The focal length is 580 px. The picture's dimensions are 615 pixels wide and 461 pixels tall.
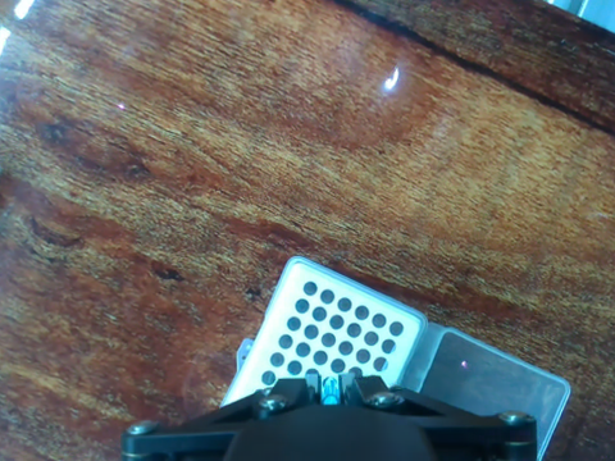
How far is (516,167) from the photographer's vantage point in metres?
0.381

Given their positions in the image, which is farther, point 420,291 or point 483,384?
point 420,291

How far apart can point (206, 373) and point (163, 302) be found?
0.173 feet

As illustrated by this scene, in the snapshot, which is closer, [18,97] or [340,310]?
[340,310]

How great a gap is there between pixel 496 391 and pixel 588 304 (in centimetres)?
9.2

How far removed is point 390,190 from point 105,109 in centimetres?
19.3

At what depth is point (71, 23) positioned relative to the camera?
39.0 centimetres

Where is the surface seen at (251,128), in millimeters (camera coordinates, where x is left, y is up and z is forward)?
(37, 67, 384)

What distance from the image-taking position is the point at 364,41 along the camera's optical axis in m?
0.387

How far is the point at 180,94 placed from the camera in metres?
0.386

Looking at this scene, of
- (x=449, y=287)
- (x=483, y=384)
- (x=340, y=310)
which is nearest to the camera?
(x=340, y=310)

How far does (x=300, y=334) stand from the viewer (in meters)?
0.318

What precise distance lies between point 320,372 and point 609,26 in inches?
12.02

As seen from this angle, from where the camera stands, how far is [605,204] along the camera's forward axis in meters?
0.379

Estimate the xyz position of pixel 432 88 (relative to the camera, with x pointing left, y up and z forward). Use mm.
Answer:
(-84, 95, 385)

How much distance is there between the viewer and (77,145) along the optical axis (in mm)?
384

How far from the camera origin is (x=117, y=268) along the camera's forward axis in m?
0.379

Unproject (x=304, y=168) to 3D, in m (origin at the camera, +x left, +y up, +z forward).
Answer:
(0.002, 0.041, 0.382)

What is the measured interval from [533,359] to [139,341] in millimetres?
255

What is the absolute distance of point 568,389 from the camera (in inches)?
13.33

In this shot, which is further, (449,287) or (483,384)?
(449,287)

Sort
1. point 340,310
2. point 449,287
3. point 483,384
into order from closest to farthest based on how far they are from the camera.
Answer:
1. point 340,310
2. point 483,384
3. point 449,287

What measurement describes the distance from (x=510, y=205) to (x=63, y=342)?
30.1 centimetres
